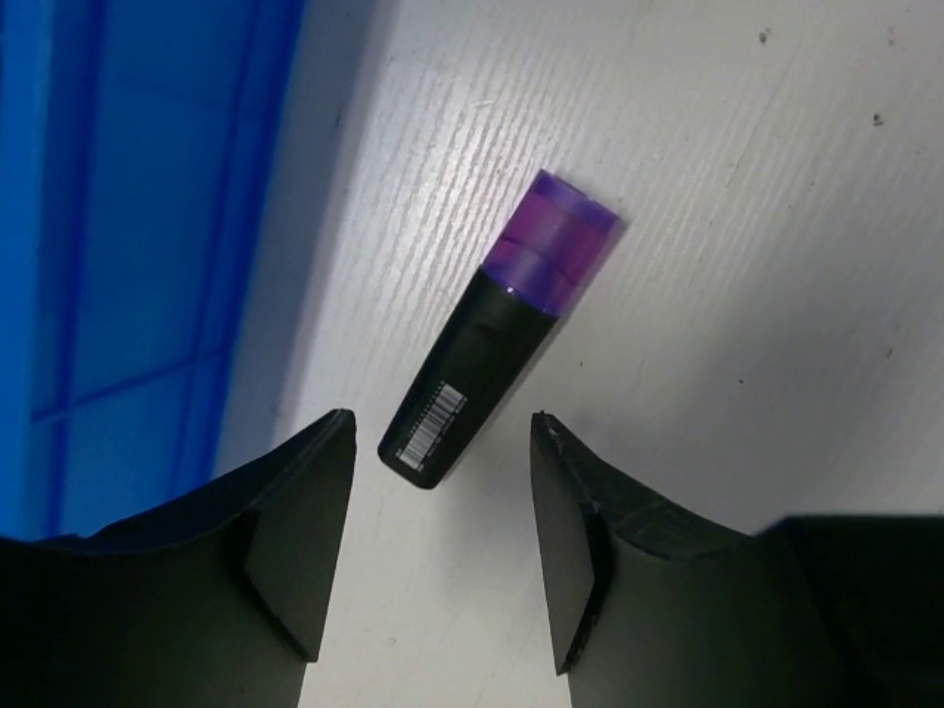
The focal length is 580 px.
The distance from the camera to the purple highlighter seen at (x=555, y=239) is 15.6 centimetres.
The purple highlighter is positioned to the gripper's right.
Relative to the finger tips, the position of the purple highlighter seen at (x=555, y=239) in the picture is higher.
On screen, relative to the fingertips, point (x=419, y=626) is lower.
